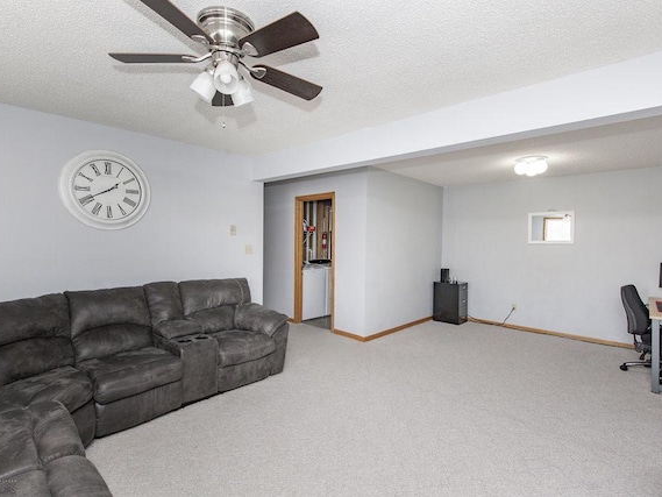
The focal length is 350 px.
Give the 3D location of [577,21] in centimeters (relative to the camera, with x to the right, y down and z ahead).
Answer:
(117, -108, 169)

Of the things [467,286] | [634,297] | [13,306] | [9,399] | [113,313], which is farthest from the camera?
[467,286]

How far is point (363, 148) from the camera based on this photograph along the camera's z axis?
331 cm

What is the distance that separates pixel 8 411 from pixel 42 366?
678mm

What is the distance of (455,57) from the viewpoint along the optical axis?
200cm

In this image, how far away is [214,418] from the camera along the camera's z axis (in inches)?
104

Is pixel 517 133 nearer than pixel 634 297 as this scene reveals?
Yes

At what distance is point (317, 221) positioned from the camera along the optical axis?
664cm

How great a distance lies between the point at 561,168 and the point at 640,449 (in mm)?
3374

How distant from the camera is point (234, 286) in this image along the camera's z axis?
3.87 m

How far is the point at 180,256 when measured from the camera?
3834mm

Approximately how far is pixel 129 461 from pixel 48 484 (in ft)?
2.95

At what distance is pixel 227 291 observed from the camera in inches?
149

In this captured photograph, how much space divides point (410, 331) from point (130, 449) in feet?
12.9

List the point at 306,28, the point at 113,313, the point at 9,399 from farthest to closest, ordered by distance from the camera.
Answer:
the point at 113,313 > the point at 9,399 > the point at 306,28

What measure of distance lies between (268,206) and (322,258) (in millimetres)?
1472

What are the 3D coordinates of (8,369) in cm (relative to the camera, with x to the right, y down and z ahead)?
(-214, 80, 223)

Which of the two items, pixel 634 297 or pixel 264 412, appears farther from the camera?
pixel 634 297

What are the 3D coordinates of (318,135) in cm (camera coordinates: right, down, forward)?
(-14, -114, 351)

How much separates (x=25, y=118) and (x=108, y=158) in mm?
651

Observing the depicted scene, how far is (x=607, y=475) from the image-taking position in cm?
213

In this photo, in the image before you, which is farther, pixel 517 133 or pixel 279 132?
pixel 279 132

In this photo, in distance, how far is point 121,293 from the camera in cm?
306
